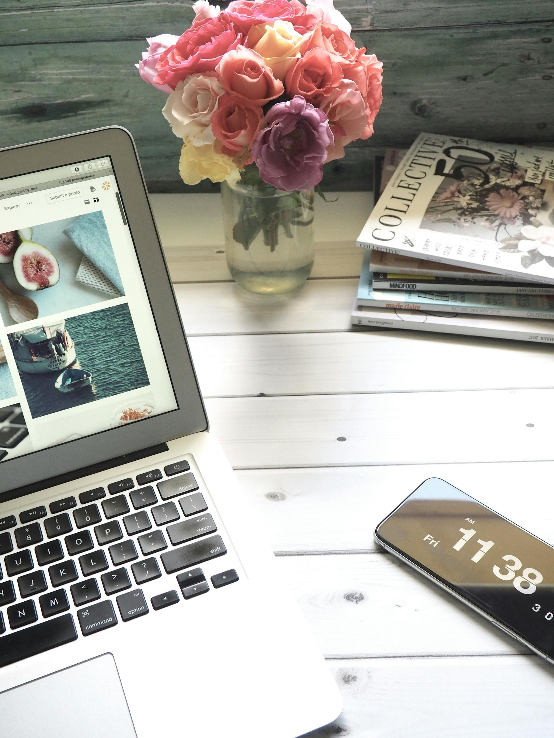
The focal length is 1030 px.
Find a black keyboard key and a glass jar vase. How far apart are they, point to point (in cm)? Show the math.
Black keyboard key: pixel (193, 553), depth ≈ 66.2 cm
Glass jar vase: pixel (268, 237), depth ≈ 88.8 cm
Gap in the image plane ≈ 23.7 cm
Depth gap = 88.8 − 66.2 = 22.6 cm
Distance = √(gap in the image plane² + depth gap²) = √(23.7² + 22.6²) = 32.7 cm
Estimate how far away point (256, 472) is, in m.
0.75
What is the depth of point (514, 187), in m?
0.95
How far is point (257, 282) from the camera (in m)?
0.92
